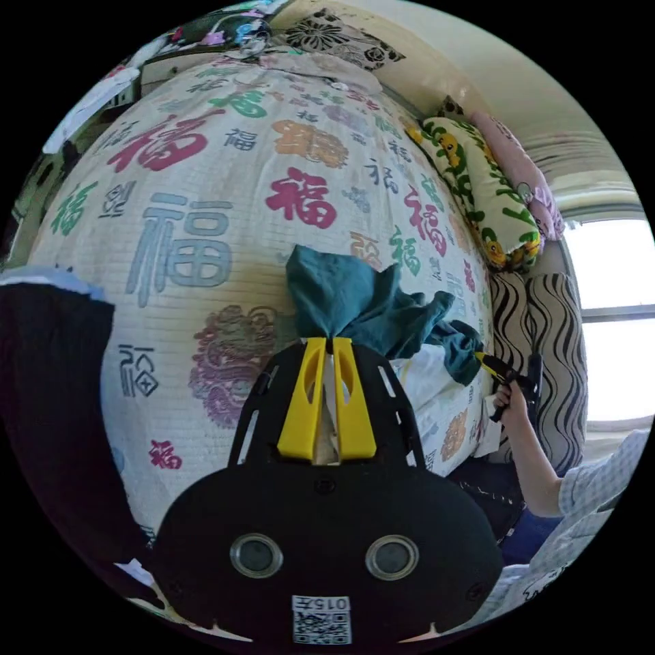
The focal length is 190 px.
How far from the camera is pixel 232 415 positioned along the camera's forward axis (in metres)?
0.199

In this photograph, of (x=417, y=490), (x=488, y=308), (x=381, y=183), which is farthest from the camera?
(x=488, y=308)

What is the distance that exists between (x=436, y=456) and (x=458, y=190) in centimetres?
105.6

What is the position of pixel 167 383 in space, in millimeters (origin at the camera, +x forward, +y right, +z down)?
(164, -181, 56)

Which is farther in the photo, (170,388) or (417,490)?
(170,388)

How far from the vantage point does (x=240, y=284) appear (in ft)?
0.697

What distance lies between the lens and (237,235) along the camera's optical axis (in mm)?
211

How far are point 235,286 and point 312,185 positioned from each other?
218mm

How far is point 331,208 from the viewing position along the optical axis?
283 millimetres

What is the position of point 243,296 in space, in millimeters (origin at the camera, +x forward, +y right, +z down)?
(213, -103, -45)

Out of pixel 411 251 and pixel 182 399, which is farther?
pixel 411 251

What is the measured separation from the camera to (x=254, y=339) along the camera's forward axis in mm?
218

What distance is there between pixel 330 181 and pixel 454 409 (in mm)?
634

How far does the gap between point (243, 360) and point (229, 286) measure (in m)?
0.089

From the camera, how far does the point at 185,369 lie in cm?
17.6

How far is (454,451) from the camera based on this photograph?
0.487m

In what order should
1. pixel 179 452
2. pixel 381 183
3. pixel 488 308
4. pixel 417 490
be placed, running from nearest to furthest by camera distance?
1. pixel 417 490
2. pixel 179 452
3. pixel 381 183
4. pixel 488 308

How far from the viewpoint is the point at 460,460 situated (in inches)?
20.99

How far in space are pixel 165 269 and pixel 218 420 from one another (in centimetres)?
18.8

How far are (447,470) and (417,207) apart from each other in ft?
2.688

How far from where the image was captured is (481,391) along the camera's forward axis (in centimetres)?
61.7

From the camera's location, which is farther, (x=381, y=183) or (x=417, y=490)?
(x=381, y=183)

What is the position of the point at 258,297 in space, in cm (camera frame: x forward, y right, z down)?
(22.2, -8.6, -4.5)
